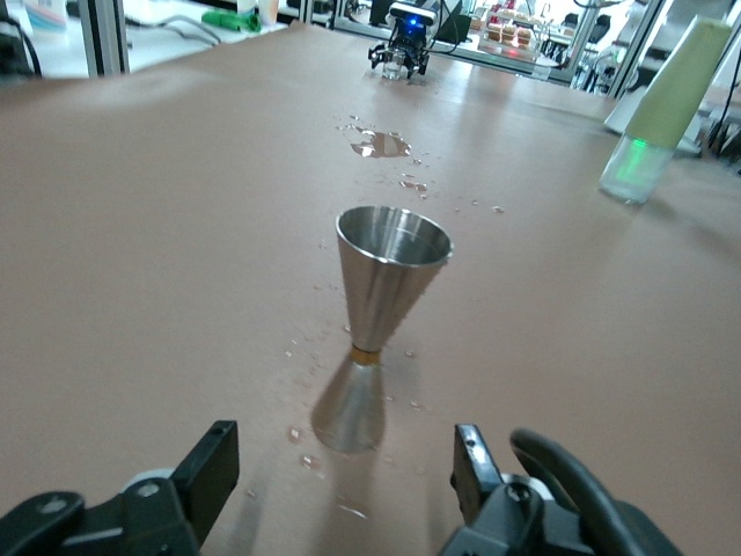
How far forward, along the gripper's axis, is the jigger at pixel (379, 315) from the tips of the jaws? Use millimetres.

about 24 millimeters

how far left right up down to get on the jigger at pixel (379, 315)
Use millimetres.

right 12 millimeters and up 47 millimeters

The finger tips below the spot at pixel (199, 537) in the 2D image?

no

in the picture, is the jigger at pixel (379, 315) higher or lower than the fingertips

higher

